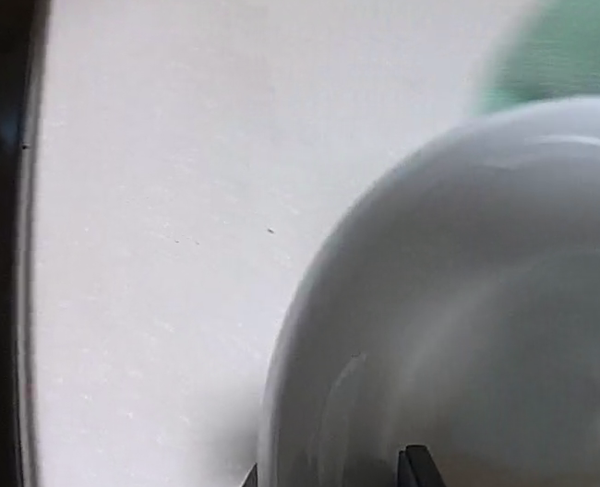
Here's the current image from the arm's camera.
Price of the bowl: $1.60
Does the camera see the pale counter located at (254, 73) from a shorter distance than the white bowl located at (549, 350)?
no

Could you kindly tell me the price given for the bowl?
The price given for the bowl is $1.60.

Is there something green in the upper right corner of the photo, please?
Yes, there is something green in the upper right corner.

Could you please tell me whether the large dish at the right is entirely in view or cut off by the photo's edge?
Cut off by the edge

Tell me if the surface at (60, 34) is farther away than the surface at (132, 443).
yes

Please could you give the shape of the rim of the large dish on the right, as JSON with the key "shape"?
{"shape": "round"}

